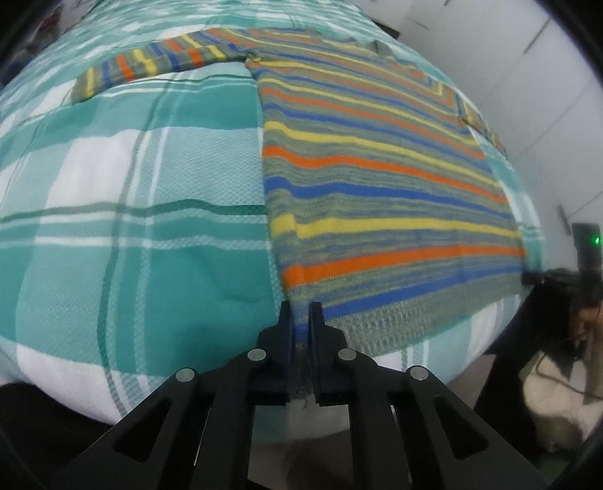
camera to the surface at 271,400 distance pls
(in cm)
6.5cm.
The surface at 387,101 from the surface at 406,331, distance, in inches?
10.6in.
